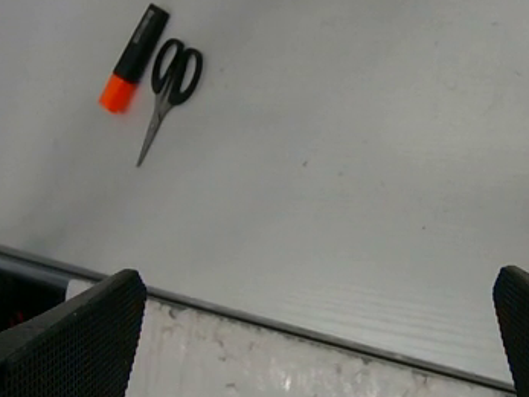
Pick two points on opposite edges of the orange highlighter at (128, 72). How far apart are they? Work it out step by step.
Physical span ~ 10.4 cm
Opposite edges: (109, 111), (161, 8)
Apparent span = sqrt((161 - 109)**2 + (111 - 8)**2) = 115 px
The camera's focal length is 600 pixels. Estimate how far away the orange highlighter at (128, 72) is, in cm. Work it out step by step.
Distance from the camera = focal length * physical span / apparent span = 600 * 10.4 / 115 = 54.3 cm
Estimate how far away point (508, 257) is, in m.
0.344
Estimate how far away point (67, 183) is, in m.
0.593
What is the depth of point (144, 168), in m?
0.531
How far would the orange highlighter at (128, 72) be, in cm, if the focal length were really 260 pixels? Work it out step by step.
Distance from the camera = focal length * physical span / apparent span = 260 * 10.4 / 115 = 23.5 cm
